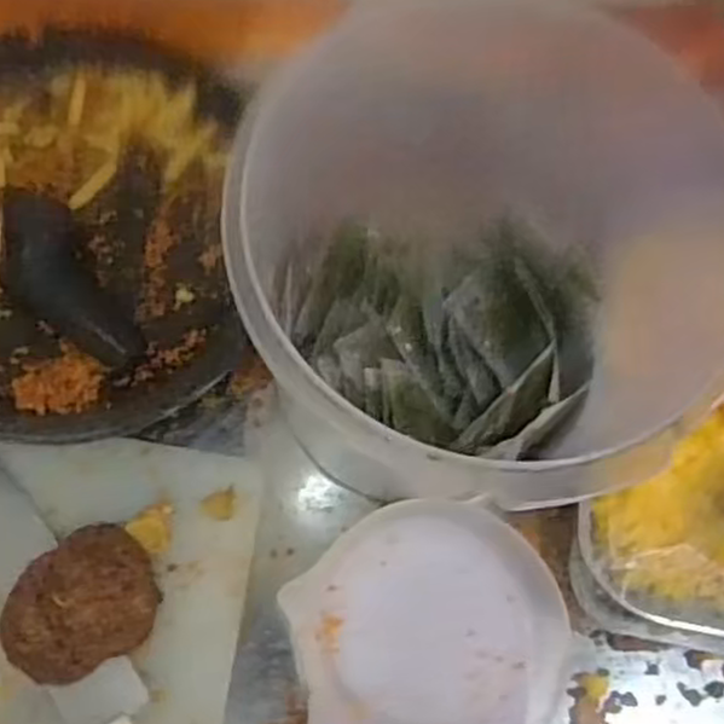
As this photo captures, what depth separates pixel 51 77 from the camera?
637 mm

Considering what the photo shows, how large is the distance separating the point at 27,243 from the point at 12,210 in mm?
22

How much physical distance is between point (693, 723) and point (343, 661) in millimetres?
239

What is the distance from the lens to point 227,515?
1.942ft

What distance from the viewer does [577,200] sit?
0.567 metres

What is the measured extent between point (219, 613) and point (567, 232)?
33.0cm

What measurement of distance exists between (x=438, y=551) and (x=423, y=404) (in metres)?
0.093

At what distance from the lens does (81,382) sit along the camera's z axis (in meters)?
0.565

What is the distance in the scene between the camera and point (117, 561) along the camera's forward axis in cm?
56.2

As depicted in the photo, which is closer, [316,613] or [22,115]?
[316,613]

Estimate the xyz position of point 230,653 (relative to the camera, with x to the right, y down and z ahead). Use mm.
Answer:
(-85, 188, 572)

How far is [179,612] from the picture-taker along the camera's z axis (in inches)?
22.51

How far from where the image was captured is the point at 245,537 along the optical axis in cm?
59.0

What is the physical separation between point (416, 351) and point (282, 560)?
168mm

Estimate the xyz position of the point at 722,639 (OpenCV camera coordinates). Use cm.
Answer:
(21.9, 17.0, 56.3)

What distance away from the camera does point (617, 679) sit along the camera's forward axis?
1.988 ft

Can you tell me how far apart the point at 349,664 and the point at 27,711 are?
0.205m

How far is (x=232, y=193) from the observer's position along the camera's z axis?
1.369 ft

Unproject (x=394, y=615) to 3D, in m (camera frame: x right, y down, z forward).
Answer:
(0.020, 0.157, 0.557)

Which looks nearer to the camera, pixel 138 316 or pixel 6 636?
pixel 6 636
